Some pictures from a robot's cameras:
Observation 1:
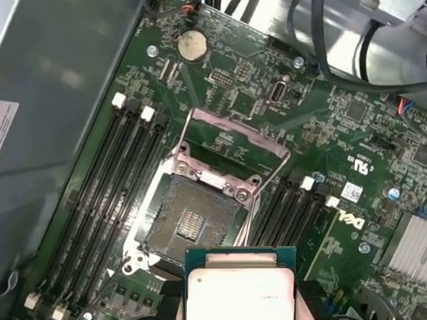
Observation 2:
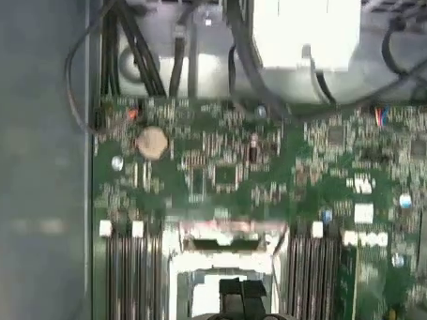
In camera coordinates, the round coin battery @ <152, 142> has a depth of 9.6 inches.
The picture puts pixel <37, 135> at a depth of 6.8 inches.
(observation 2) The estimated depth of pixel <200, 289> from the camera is 10.0 inches.
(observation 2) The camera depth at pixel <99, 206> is 10.0 inches.
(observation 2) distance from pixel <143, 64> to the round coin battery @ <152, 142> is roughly 2.2 inches
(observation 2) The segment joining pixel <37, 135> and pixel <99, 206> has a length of 3.6 inches.
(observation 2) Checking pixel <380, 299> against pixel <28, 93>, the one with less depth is pixel <28, 93>.
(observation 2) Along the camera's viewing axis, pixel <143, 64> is 10.0 inches out.
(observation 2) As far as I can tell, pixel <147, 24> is 10.2 inches from the camera.
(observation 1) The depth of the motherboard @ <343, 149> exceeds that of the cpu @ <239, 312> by 4.7 inches.
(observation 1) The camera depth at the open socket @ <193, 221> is 10.3 inches.
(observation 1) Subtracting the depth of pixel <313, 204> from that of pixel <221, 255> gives -4.5 inches.
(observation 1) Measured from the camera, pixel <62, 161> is 9.5 inches away.
